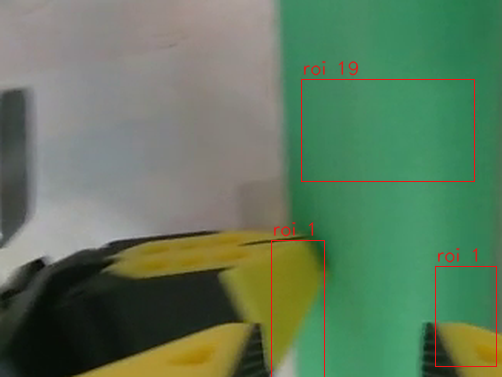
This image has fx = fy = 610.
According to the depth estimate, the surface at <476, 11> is 141 mm from the camera.
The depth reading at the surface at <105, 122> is 286 mm.
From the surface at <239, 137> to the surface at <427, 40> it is 89 mm.
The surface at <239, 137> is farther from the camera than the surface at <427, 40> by 72 mm.
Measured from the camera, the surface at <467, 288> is 169 mm away.
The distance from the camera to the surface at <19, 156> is 182 mm.
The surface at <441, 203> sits 164 mm from the camera.
